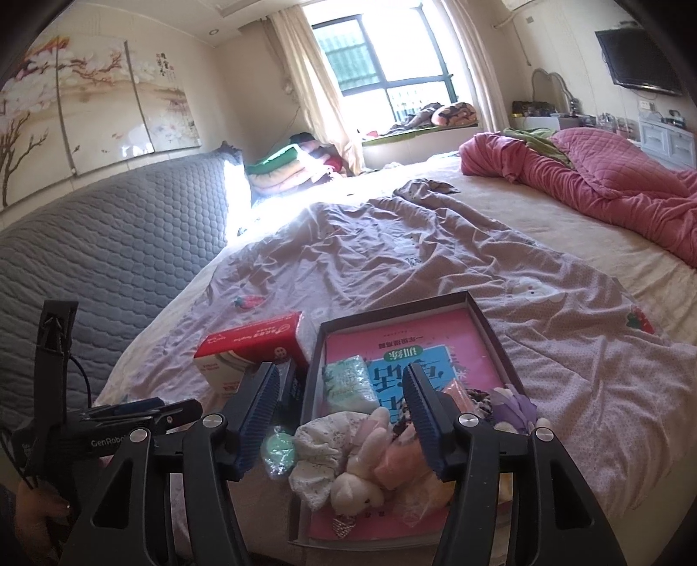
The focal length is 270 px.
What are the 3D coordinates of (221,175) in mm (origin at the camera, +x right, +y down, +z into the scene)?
(-776, -781, 1454)

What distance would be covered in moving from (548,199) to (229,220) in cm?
150.6

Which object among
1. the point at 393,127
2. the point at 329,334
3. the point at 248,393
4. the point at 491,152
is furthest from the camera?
the point at 393,127

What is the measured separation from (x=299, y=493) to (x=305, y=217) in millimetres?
761

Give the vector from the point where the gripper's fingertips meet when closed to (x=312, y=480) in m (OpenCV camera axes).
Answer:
(-0.026, 0.111, 0.052)

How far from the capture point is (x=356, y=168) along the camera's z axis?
8.111 feet

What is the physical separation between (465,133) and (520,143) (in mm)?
2192

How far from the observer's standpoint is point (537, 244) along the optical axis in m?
0.42

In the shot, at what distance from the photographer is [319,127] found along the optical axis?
231.8 centimetres

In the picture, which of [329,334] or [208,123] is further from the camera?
[208,123]

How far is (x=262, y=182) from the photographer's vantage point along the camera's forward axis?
5.984 feet

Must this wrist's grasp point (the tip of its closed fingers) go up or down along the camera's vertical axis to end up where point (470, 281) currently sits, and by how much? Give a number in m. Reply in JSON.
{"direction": "up", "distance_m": 0.064}

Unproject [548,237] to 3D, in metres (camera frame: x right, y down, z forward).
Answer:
(0.461, -0.137, 0.465)

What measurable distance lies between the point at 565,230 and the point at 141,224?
1.35m

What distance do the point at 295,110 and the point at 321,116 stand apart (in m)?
0.34

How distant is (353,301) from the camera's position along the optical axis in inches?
19.46

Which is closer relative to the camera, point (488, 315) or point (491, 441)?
point (491, 441)

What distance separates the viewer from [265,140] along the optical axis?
244.3 centimetres

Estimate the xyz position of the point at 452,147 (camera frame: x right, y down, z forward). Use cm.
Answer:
(121.6, -168.7, 249.1)

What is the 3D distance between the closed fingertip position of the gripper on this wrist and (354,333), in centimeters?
26.8

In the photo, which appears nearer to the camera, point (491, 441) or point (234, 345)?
point (491, 441)

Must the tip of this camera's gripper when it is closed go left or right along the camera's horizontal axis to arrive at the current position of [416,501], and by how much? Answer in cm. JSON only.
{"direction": "right", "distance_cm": 5.3}

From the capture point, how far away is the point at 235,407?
8.3 cm

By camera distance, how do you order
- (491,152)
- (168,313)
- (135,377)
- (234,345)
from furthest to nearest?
(491,152) > (168,313) > (135,377) > (234,345)

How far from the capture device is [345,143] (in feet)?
7.78

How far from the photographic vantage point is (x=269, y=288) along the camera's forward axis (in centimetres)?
66.0

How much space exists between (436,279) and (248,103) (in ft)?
9.81
